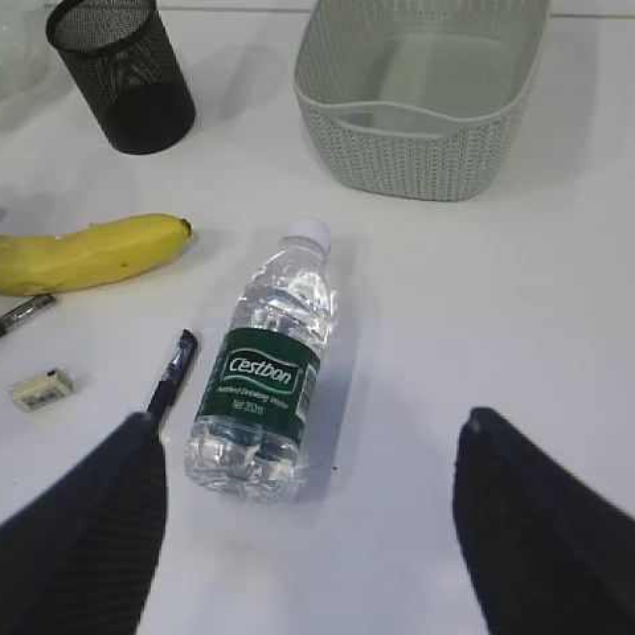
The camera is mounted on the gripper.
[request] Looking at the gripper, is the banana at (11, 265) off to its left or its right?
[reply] left
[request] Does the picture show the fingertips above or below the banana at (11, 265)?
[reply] below
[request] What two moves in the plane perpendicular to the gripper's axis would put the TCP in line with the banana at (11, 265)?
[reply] left: 7.7 inches, down: 3.7 inches
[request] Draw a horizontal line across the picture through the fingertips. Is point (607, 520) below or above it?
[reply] below
